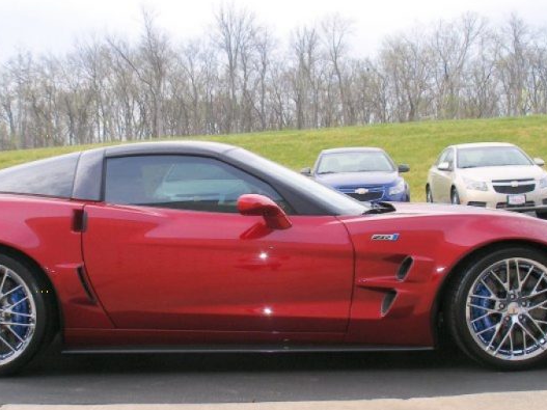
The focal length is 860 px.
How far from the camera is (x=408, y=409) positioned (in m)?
3.85

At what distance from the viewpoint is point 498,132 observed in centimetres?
3963

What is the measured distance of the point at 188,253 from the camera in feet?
15.3

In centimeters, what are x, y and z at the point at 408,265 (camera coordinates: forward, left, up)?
(465, -72, -32)

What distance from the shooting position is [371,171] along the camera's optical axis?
651 inches

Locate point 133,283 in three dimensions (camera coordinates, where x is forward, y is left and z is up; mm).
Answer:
(4690, 768, -432)

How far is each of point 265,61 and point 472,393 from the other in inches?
2212

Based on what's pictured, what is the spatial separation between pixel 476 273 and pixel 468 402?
930 mm

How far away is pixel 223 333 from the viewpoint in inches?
184

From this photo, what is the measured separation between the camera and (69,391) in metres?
4.47

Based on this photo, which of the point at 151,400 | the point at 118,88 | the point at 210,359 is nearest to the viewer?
the point at 151,400

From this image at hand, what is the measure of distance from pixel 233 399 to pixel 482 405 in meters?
1.21

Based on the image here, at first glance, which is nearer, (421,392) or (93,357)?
(421,392)

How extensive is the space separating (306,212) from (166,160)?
34.5 inches

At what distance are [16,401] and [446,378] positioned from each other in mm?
2249

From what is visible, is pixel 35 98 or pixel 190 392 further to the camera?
pixel 35 98

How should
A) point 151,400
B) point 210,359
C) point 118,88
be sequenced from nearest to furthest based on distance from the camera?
1. point 151,400
2. point 210,359
3. point 118,88

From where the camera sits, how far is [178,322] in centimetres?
468

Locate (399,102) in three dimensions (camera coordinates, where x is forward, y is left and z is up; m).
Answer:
(60.91, -8.76, 7.17)

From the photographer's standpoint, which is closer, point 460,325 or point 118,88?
point 460,325

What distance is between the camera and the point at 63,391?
4.48 metres

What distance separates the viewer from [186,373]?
4839 millimetres

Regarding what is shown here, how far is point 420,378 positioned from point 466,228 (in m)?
0.85
